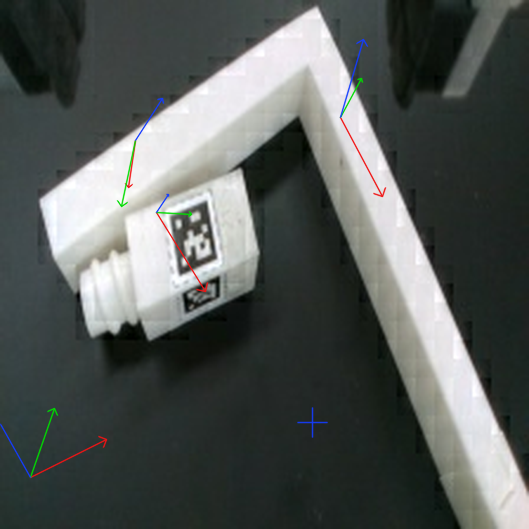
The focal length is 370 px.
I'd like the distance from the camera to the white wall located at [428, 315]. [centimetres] 19.6 cm.
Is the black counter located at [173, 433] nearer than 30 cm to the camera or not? Yes.
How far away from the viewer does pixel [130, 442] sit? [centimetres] 19.7 cm.
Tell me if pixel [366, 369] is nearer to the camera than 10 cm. No.
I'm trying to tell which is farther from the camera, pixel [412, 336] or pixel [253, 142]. Pixel [253, 142].
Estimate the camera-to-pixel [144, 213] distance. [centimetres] 19.3 cm.
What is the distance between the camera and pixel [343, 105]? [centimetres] 22.0 cm.
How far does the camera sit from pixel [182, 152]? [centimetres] 20.3 cm.
